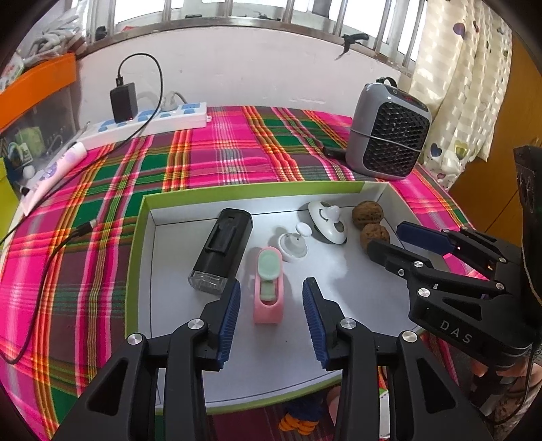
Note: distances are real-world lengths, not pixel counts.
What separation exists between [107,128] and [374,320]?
0.449 metres

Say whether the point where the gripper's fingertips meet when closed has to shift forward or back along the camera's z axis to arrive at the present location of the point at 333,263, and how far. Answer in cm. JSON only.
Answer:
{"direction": "forward", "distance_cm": 3.4}

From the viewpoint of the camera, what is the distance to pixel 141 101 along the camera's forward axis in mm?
352

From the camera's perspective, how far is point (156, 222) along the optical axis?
15.9 cm

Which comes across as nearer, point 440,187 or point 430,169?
point 440,187

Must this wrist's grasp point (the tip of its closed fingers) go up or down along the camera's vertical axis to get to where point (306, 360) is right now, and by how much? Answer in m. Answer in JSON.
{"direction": "down", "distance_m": 0.048}

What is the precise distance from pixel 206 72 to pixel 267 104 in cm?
17.4

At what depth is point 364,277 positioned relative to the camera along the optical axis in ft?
0.524

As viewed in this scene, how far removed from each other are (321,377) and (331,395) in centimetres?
1.8

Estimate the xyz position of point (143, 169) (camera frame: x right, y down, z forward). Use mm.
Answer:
(-156, -75, 214)

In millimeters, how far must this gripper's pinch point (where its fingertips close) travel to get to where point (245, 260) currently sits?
33

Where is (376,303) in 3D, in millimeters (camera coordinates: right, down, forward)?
(85, 59, 145)

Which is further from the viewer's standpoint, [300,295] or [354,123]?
[354,123]

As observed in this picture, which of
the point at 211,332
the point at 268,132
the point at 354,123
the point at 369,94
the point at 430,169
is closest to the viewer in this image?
the point at 211,332

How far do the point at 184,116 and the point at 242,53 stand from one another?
0.237 meters

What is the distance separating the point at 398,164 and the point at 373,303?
198 millimetres

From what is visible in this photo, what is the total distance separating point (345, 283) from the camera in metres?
0.154

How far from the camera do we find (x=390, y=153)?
0.749ft

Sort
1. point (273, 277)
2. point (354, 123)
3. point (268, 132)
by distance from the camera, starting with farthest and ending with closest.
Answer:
point (268, 132)
point (354, 123)
point (273, 277)

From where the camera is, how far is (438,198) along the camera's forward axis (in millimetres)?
282

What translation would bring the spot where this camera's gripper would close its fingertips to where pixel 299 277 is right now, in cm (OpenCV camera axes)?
(2.2, 0.0, 2.2)

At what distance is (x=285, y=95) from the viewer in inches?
17.55

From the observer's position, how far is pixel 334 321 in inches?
3.15

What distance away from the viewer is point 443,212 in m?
0.254

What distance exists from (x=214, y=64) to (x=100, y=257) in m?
0.448

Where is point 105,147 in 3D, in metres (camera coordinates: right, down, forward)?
(-0.279, -0.140, 0.247)

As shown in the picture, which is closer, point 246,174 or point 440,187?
point 246,174
